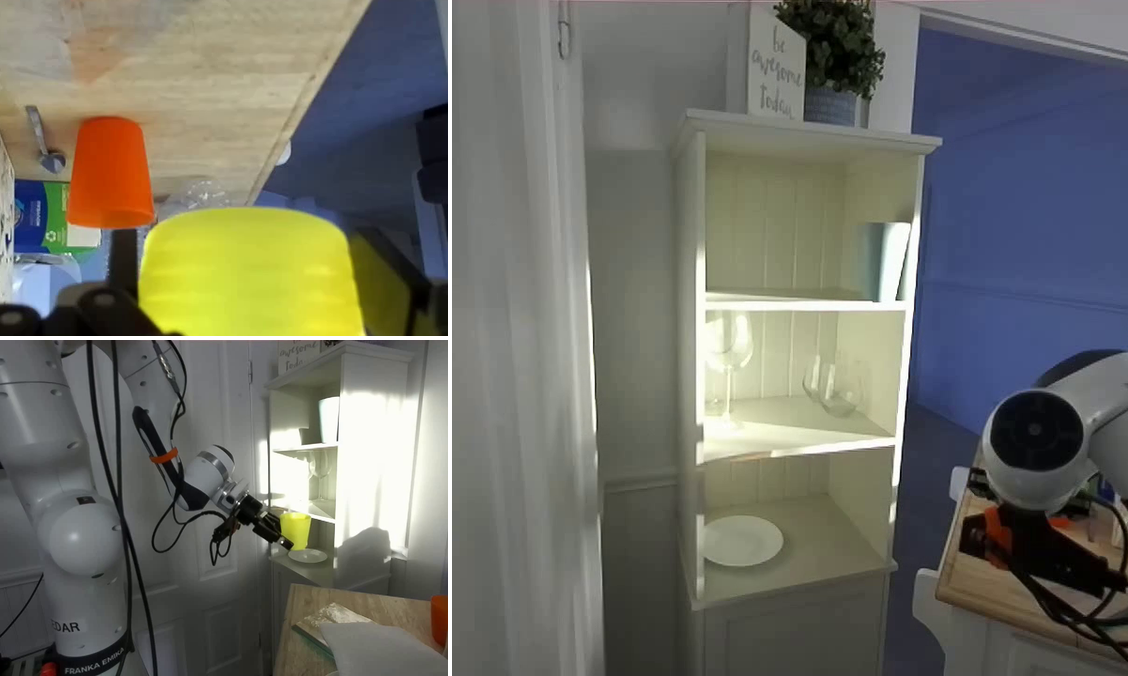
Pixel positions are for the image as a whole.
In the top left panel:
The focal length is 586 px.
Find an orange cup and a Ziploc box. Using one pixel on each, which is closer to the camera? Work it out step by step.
Orange cup: at (110, 175), depth ≈ 48.6 cm
Ziploc box: at (44, 218), depth ≈ 67.4 cm
Comparison: 48.6 < 67.4
Closer: orange cup
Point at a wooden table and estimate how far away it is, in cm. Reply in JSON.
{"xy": [247, 75], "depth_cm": 42.7}
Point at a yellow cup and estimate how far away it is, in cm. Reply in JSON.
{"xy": [250, 298], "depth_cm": 14.1}
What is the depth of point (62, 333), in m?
0.119
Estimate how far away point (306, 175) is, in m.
3.066
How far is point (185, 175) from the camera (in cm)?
67.4
